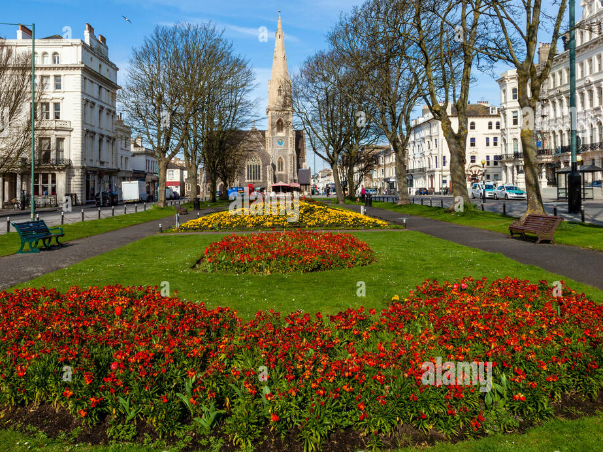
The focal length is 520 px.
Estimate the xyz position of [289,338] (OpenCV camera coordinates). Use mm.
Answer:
(-141, 1226, 5636)

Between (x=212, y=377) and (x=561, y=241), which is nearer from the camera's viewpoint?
(x=212, y=377)

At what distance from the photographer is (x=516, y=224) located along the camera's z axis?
19.5 metres

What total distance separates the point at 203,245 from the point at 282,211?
31.9ft

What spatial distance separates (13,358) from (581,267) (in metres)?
12.5

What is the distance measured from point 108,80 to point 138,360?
7611cm

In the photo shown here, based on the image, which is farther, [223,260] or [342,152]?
[342,152]

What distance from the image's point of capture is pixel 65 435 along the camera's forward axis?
4.47m

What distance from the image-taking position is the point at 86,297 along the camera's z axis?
7.40 meters

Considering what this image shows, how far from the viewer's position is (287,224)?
24177mm

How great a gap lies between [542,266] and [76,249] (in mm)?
14810

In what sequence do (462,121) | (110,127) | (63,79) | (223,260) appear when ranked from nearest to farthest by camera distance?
(223,260), (462,121), (63,79), (110,127)

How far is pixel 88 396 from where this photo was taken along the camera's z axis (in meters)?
4.68

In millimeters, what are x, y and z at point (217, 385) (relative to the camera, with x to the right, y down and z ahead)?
(-799, 1508, 4839)

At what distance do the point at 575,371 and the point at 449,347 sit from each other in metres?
1.24

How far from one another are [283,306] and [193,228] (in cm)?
1607

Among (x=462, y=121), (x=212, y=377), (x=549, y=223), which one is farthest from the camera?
(x=462, y=121)

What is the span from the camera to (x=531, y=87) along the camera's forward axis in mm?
22943

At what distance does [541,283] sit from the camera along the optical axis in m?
7.95

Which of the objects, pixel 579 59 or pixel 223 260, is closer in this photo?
pixel 223 260

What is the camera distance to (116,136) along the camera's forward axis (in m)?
75.9

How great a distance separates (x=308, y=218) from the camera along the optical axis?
2487cm

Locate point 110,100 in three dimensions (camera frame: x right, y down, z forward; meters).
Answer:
(-28.39, -18.62, 75.53)
